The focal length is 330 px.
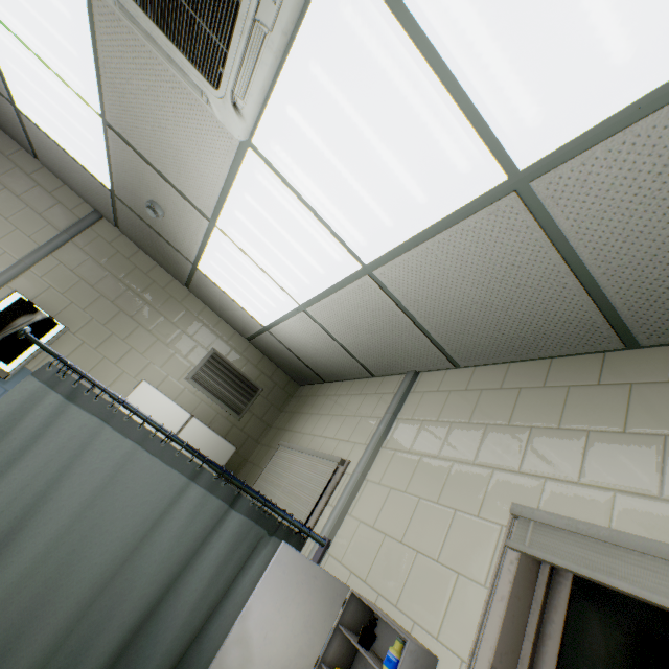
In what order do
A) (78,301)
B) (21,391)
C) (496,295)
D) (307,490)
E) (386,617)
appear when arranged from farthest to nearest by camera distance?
(78,301) > (307,490) > (496,295) > (386,617) > (21,391)

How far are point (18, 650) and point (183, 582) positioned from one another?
0.50 m

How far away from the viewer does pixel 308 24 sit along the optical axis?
126cm

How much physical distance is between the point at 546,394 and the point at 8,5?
3908mm

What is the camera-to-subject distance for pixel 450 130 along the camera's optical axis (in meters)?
1.27

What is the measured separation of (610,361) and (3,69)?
4659 millimetres

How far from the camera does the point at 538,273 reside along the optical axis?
1518 millimetres

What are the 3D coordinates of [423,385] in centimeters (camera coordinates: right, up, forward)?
(69, -39, 260)

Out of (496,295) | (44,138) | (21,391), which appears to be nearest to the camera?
(21,391)

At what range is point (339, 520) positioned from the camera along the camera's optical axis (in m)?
2.18

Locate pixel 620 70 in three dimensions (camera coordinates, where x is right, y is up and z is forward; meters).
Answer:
(0.80, 0.74, 0.93)

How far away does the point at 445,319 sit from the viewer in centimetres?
208

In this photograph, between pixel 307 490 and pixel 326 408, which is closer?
pixel 307 490

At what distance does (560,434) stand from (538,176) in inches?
44.3

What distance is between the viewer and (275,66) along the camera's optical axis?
1.43m

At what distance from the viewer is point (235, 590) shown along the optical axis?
148 cm

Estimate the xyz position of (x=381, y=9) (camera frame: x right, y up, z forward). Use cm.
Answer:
(15, 108, 111)

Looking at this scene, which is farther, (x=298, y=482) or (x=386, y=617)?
(x=298, y=482)

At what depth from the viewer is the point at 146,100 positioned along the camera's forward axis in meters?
2.04

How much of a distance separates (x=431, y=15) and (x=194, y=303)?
3877 mm

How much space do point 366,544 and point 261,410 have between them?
278 centimetres

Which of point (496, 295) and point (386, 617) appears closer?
point (386, 617)

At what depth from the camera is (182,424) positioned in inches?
135
